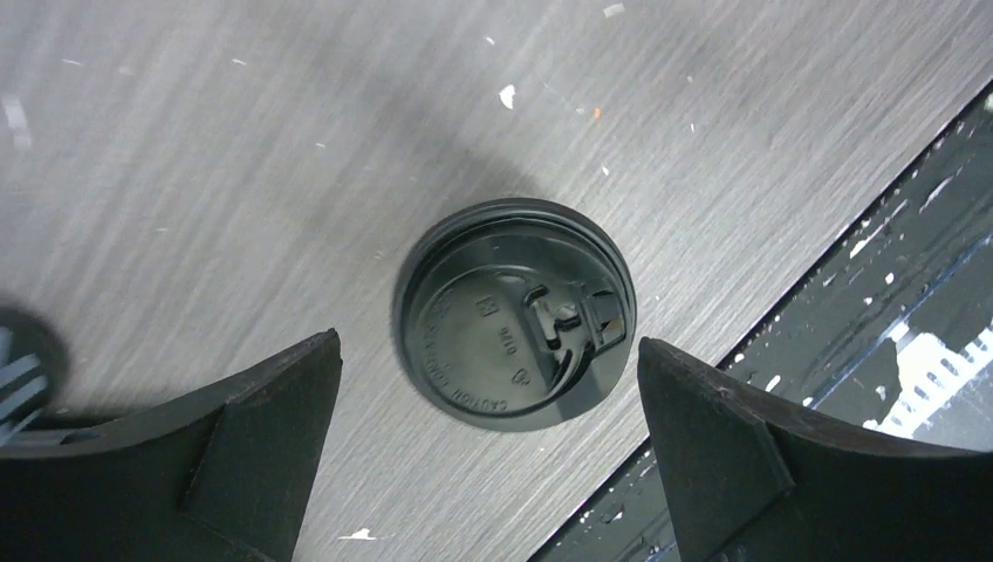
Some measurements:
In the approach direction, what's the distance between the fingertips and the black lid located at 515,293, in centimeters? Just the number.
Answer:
2.4
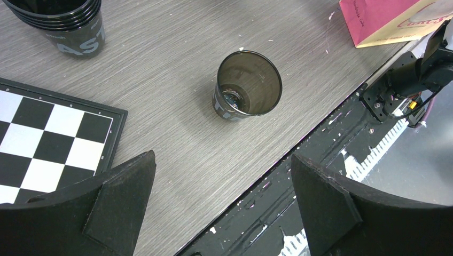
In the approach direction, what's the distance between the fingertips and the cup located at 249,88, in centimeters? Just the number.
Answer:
19.7
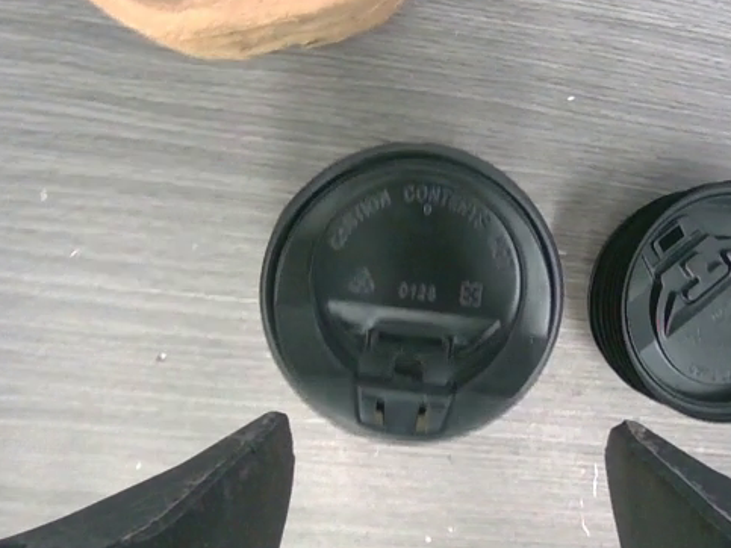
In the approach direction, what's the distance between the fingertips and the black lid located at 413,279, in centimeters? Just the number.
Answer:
5.1
